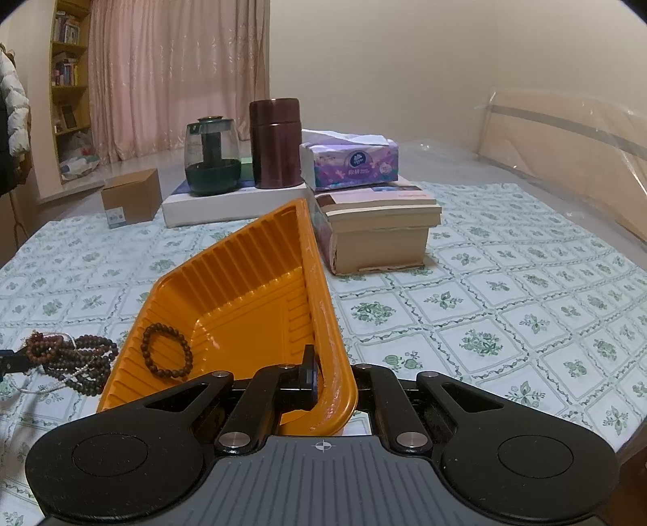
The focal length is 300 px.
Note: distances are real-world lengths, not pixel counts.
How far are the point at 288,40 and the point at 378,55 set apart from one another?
1.460ft

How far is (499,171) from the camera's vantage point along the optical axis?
115.3 centimetres

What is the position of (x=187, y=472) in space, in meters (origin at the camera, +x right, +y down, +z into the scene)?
(-0.026, 0.036, 0.044)

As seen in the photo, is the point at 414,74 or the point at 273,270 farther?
the point at 414,74

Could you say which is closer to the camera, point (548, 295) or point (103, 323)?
point (103, 323)

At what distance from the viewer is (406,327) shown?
328mm

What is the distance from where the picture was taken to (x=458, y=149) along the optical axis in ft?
4.81

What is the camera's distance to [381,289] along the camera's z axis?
39.3 centimetres

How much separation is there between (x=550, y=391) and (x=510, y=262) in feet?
0.92

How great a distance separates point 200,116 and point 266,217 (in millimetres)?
2024

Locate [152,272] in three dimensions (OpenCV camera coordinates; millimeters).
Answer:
(-269, -12, 424)

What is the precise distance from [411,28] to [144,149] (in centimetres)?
188.7

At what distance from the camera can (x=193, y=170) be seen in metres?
0.56

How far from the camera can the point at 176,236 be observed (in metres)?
0.54

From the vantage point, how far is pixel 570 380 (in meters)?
0.23

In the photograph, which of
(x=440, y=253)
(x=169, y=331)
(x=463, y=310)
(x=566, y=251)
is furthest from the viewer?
(x=566, y=251)

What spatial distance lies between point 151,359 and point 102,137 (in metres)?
2.33

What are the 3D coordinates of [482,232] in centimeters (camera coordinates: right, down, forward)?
(32.4, -9.7, 55.1)

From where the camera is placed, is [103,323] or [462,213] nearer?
[103,323]

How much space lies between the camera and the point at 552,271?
1.432 feet

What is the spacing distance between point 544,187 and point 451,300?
43.23 inches

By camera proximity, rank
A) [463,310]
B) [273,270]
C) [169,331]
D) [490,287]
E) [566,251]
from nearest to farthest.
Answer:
1. [169,331]
2. [273,270]
3. [463,310]
4. [490,287]
5. [566,251]

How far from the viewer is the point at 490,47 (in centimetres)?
115.6
